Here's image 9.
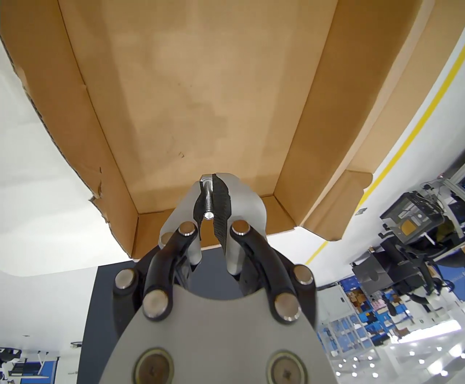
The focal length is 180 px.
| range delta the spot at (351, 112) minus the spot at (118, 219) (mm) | -31 |
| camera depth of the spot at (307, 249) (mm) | 2464 |
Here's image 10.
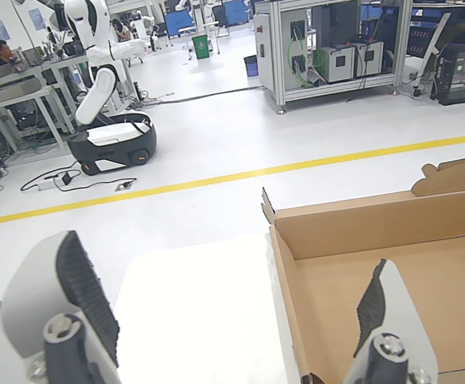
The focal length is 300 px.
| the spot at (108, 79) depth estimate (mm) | 2392 |
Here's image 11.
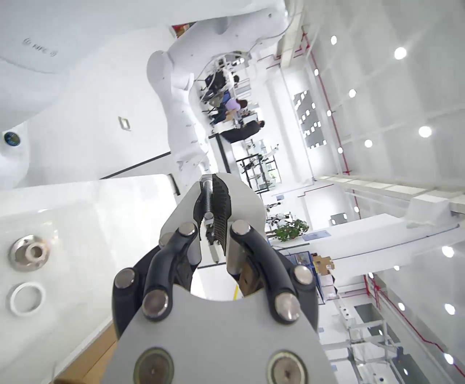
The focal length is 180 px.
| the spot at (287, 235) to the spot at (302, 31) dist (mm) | 6302 |
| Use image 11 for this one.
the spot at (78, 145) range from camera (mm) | 1086 |
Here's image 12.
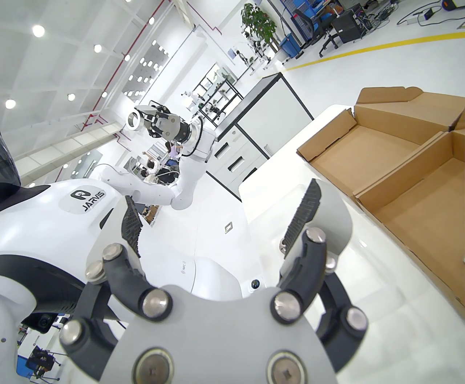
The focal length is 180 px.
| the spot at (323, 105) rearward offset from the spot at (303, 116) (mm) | 1121 |
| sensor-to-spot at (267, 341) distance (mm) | 48 |
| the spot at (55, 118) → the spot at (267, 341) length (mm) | 6523 |
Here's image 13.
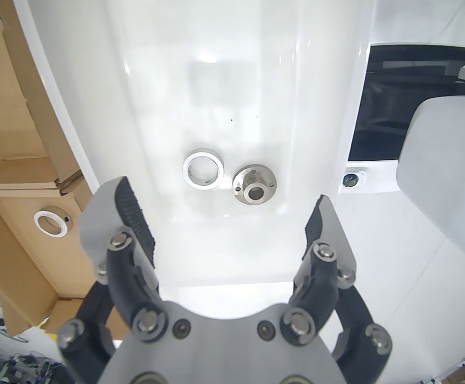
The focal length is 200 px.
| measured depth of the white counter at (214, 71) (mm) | 193 |
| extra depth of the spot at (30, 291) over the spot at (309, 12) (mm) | 160 |
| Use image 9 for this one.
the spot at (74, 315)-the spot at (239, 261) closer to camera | spot at (239, 261) |
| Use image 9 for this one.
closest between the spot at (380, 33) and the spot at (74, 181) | spot at (380, 33) |
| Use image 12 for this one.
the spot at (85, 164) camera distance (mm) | 5764 |
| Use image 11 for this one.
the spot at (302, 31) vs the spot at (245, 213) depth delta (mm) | 4974 |
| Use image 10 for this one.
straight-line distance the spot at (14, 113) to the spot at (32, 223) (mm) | 2280 |
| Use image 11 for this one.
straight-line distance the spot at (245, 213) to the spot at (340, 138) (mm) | 6846 |
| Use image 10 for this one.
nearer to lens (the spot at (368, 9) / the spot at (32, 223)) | spot at (32, 223) |
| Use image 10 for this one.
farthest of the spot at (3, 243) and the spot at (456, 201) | spot at (3, 243) |
